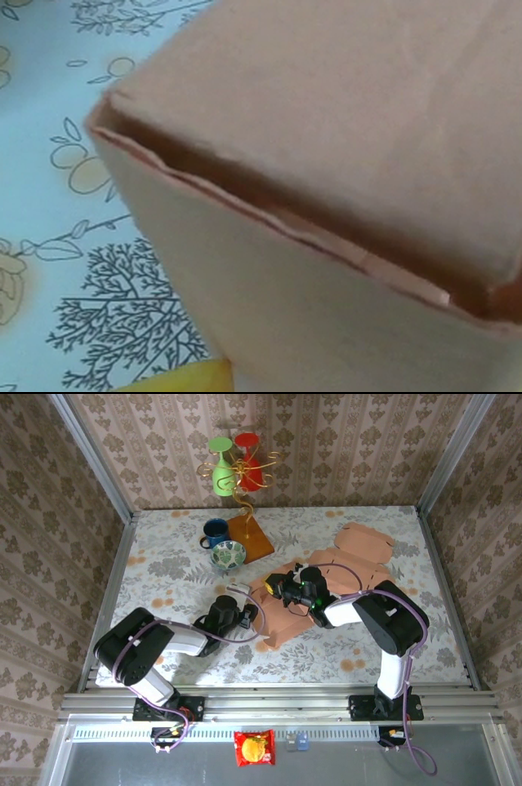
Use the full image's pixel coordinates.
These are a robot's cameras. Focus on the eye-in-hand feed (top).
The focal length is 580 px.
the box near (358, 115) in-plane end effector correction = right: 0 millimetres; up: 56 millimetres
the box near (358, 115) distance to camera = 46 millimetres
